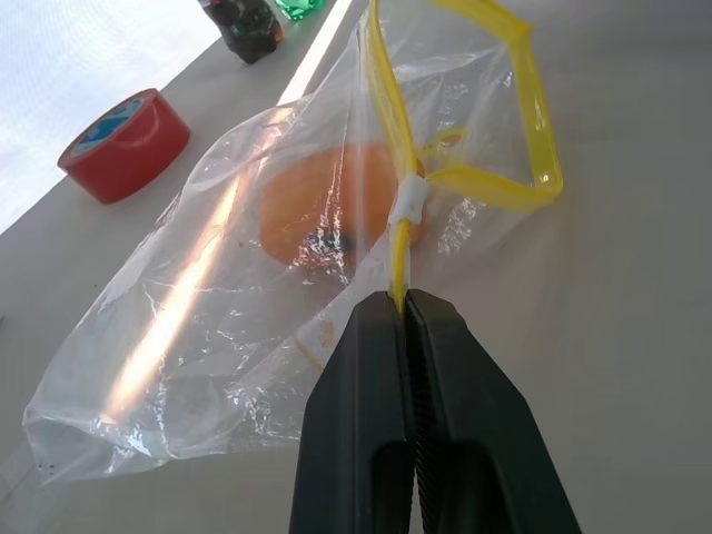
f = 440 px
Q1. Range to the surface at column 127, row 204? Measure in cm.
A1. 38.4

Q2. How far into the scene is the surface at column 512, row 221, counting from the camera? Measure in cm.
A2. 15.9

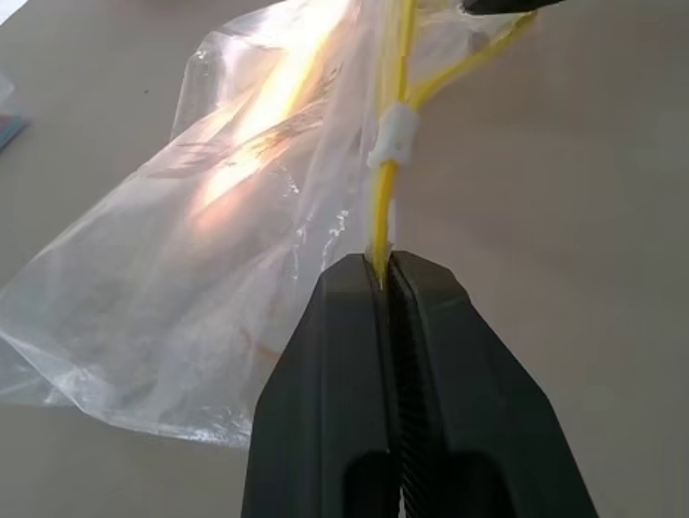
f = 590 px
Q3. Range to the surface at column 0, row 152? Measure in cm.
A3. 34.8

Q4. How far into the scene is the surface at column 381, row 363, counting from the camera? Measure in cm.
A4. 7.0

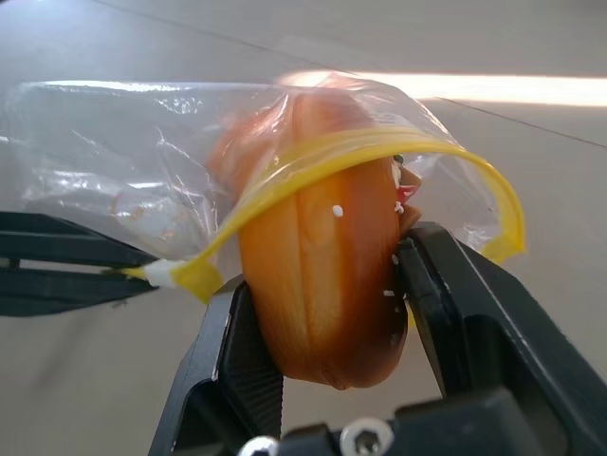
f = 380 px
Q5. Range to the surface at column 223, row 392? Measure in cm.
A5. 6.3

Q6. How far into the scene is the surface at column 248, row 331, counting from the camera? Measure in cm.
A6. 7.3

